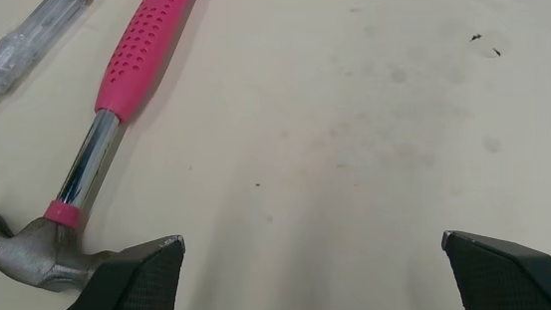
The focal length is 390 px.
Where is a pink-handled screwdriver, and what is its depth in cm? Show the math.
Location: (133, 68)
Edges: (101, 82), (141, 101)
Size in the image = √((141 - 101)² + (101 - 82)²) = 44 px
Real size ≈ 1.8 cm
Depth = focal length · real size / size in the image = 390 · 1.8 / 44 = 16.0 cm
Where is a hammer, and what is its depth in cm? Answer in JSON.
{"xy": [42, 257], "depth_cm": 14.1}
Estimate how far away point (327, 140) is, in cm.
16.6
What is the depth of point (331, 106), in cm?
17.2
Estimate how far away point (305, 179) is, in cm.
16.0
